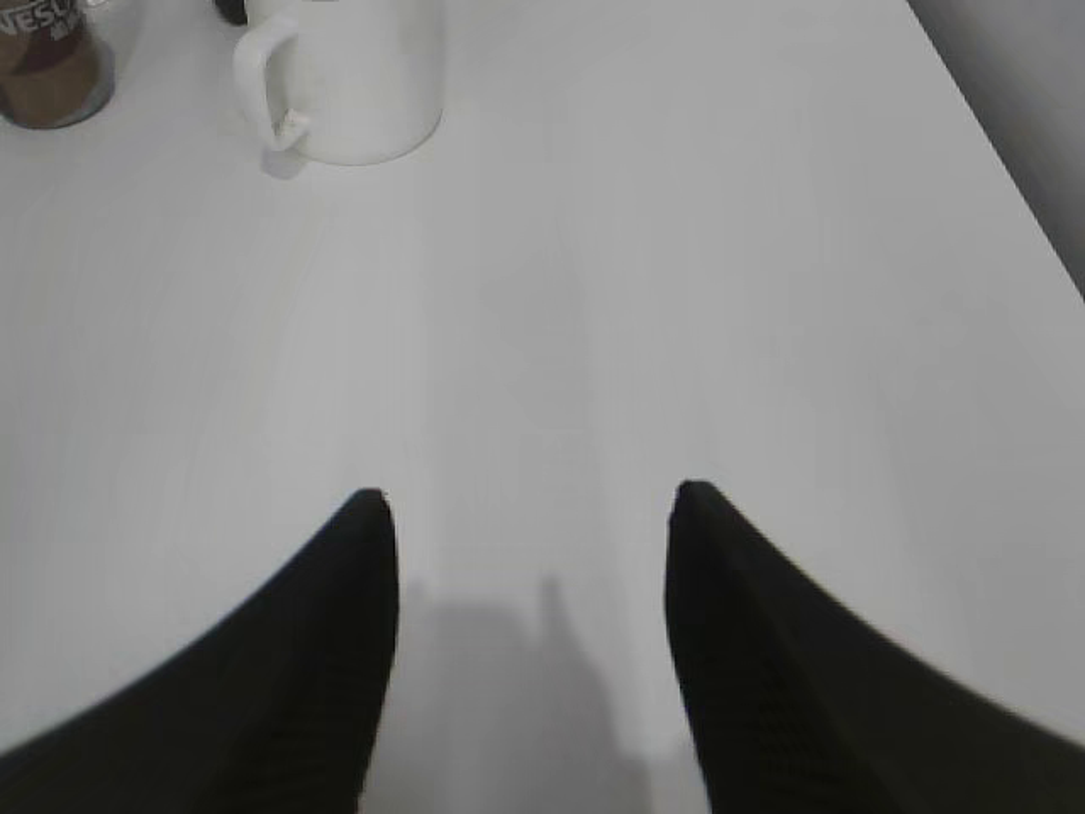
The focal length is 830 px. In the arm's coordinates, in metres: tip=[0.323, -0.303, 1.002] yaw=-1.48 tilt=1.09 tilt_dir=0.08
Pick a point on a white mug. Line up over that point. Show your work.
White mug: at (348, 78)
Where the gripper would land: (527, 807)
Offset right in the image ≈ -0.078 m
Offset up in the image ≈ 0.286 m
Image right, in the arm's axes = (cos(yaw), sin(yaw)) = (cos(-1.48), sin(-1.48)) = (0.091, -0.996)
Image up, in the arm's axes = (-sin(yaw), cos(yaw)) = (0.996, 0.091)
Move = offset right · image right + offset up · image up = -0.078 · (0.091, -0.996) + 0.286 · (0.996, 0.091) = (0.278, 0.104) m
New position = tip + move = (0.323, -0.303) + (0.278, 0.104) = (0.601, -0.199) m
Distance to move = √(0.278² + 0.104²) = 0.297 m
Lined up already (within 0.02 m)? 0.297 ≥ 0.02, so no
